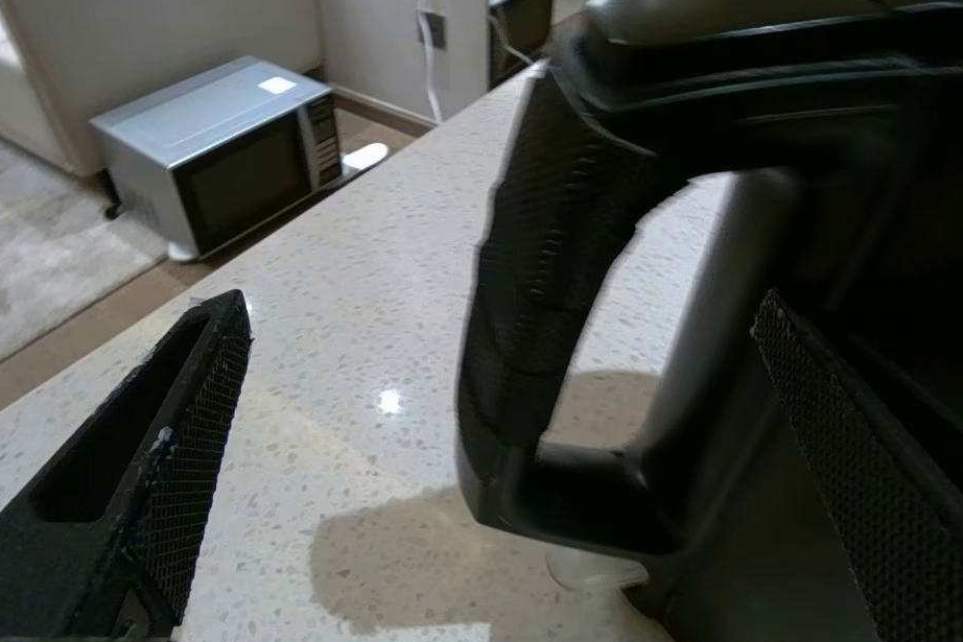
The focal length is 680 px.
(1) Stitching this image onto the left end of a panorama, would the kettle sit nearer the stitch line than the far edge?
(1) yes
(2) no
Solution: 1
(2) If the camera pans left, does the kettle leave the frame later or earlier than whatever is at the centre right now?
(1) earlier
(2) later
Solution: 1
